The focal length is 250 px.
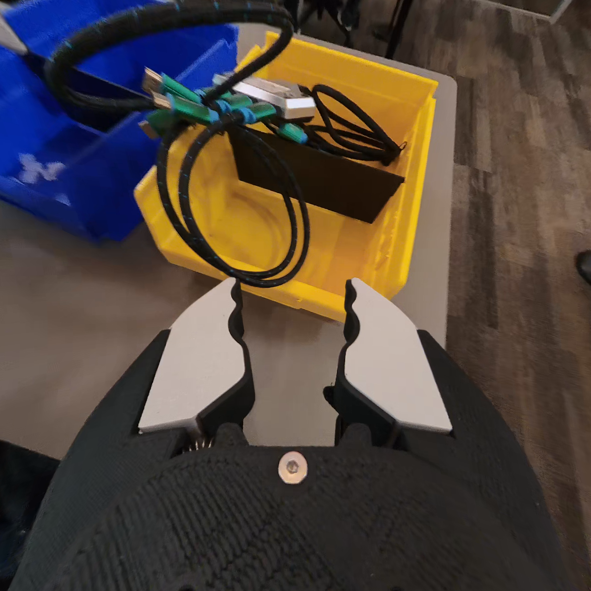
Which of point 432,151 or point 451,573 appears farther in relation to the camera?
point 432,151

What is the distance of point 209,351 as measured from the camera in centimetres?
8.2

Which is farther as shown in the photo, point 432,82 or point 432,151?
point 432,151

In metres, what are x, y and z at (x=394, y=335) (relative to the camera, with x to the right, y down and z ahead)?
(0.035, 0.014, 0.089)

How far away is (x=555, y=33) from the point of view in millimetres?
2347

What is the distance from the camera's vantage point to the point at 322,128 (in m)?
0.292

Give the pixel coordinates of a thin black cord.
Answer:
(351, 128)

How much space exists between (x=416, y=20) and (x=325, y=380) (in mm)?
3328

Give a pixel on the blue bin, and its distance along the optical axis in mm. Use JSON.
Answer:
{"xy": [80, 198], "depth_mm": 215}

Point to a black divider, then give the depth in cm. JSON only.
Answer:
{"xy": [316, 182], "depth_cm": 28.4}

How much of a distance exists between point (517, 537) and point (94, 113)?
1.608 ft

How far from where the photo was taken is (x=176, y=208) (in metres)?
0.225

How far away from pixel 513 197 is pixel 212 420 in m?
1.947

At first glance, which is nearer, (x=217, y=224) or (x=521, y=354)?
(x=217, y=224)

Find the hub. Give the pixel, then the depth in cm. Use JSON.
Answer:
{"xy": [275, 94], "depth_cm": 20.9}

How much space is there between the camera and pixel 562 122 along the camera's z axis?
1758 mm

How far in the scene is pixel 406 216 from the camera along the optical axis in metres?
0.210

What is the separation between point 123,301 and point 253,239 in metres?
0.153

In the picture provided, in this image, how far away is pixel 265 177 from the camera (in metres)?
0.306

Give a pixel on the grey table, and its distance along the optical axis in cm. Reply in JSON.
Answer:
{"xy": [80, 303], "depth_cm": 25.2}

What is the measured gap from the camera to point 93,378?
228 mm

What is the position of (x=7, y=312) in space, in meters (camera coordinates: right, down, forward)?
(-0.282, 0.017, 0.243)
